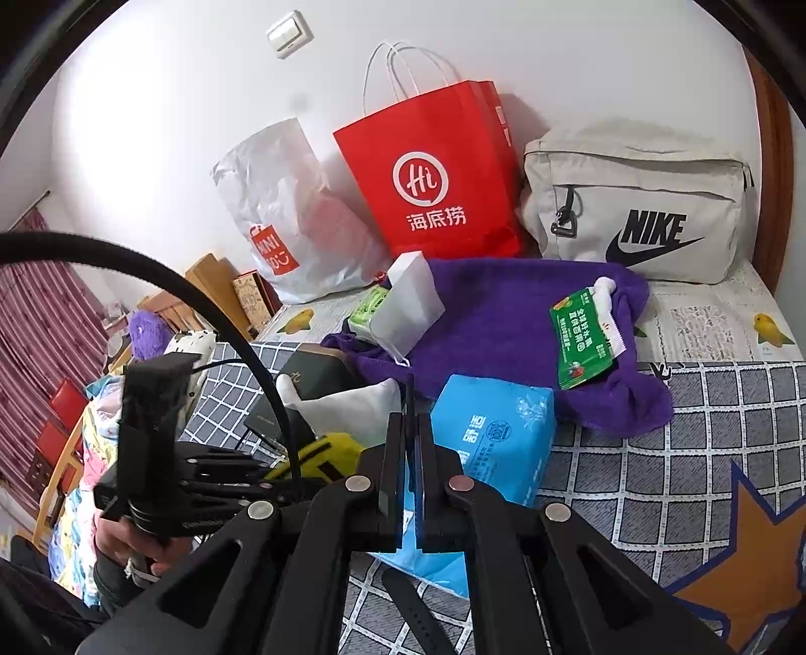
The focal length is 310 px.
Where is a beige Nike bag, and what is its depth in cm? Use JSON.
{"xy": [640, 202], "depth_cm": 26.1}
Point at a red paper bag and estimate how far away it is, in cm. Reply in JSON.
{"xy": [433, 177], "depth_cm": 38.2}
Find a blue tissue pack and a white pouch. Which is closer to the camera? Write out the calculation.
Blue tissue pack: at (499, 434), depth ≈ 19.5 cm
White pouch: at (408, 303), depth ≈ 37.1 cm
Compare the depths: 19.5 < 37.1
Closer to the camera: blue tissue pack
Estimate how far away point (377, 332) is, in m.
0.345
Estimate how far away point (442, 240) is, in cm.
45.4
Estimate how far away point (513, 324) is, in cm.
34.5
